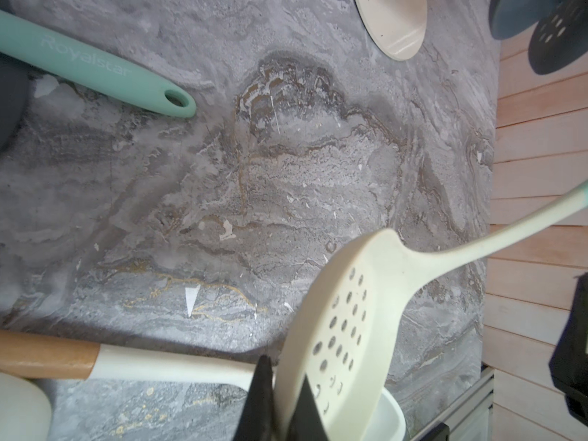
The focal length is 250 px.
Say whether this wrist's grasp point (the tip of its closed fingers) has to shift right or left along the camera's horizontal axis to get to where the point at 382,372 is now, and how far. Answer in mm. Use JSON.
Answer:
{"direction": "right", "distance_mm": 55}

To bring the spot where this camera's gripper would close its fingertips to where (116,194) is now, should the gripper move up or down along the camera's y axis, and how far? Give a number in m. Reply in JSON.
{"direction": "up", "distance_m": 0.066}

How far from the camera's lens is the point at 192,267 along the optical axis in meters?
0.160

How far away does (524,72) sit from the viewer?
0.492m

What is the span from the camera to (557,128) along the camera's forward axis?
0.459 metres

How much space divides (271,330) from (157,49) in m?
0.198

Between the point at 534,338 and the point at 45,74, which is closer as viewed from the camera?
the point at 45,74

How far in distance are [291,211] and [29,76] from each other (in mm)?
165

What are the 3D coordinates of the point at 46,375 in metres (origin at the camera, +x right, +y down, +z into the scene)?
(-0.117, 0.069, 0.110)

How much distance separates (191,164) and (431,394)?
43.6cm

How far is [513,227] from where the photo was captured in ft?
0.454

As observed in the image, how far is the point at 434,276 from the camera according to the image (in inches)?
5.39

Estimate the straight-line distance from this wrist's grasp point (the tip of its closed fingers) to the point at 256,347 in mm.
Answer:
108

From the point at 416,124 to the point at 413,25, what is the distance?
0.335 feet

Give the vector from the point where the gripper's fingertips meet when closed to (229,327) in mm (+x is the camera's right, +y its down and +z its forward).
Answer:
(-44, 21, 83)

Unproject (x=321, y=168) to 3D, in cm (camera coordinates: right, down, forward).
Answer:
(2.4, -4.4, 22.5)

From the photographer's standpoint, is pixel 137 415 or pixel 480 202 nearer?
pixel 137 415

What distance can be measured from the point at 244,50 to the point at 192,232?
0.415 feet

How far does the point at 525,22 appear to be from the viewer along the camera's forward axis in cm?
19.7

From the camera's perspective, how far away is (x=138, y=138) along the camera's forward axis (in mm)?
141

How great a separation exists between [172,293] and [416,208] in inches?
11.57

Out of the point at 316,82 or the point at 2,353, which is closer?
the point at 2,353

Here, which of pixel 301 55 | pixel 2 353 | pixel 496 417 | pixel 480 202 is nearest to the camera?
pixel 2 353

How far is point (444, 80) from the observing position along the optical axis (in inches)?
13.87

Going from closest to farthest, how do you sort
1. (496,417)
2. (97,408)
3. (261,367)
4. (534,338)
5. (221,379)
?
(261,367) → (97,408) → (221,379) → (534,338) → (496,417)

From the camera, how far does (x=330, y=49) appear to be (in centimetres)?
22.7

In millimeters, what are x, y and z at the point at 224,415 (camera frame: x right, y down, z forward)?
(-52, 135, 177)
